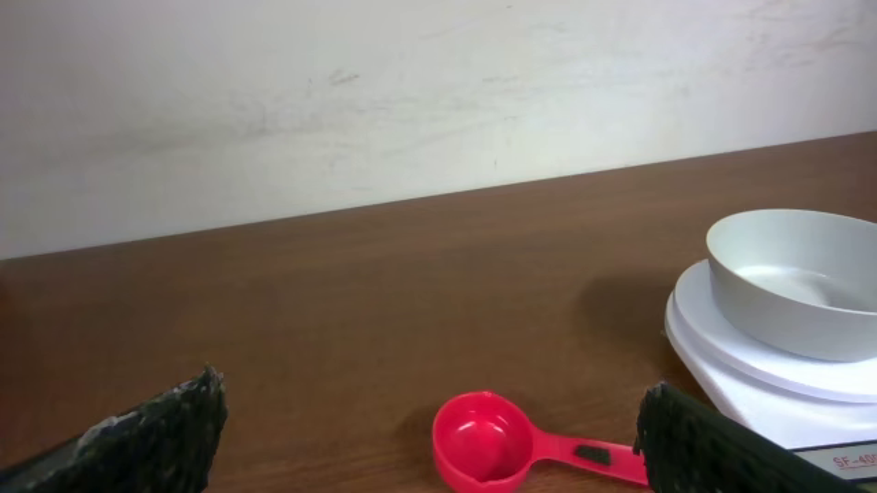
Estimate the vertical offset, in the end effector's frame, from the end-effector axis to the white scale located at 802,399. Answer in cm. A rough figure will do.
Down 12 cm
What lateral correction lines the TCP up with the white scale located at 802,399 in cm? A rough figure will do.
Right 21 cm
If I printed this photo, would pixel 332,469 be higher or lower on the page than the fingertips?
Lower
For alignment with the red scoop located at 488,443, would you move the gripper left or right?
Right
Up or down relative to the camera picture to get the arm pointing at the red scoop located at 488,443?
Down
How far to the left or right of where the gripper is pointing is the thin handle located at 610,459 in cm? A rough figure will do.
Right 10 cm
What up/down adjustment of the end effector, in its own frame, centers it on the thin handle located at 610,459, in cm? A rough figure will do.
Down 14 cm
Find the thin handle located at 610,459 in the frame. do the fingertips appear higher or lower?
Higher
